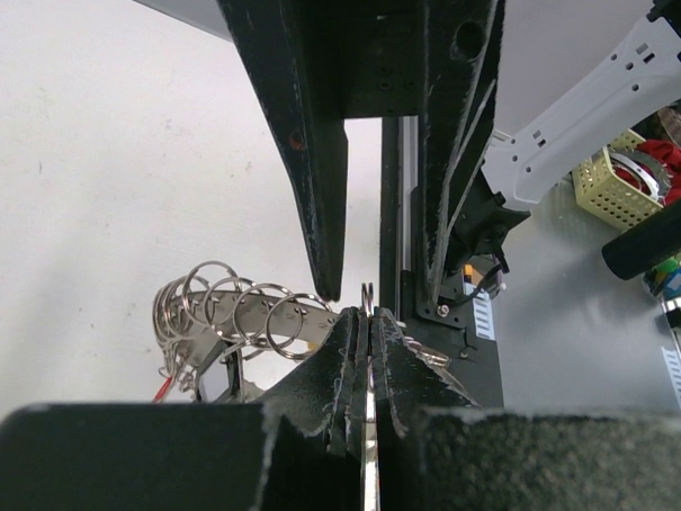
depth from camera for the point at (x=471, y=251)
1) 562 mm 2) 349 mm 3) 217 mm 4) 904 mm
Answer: 1
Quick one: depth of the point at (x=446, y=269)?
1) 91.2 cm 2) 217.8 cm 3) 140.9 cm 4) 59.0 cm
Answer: 4
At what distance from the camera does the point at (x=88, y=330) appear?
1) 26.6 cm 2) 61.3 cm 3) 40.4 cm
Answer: 3
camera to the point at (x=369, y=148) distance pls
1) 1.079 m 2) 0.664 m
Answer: 2
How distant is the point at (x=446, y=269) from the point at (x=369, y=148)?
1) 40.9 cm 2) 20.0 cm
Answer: 2
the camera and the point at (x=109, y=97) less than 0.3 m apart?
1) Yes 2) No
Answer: 2
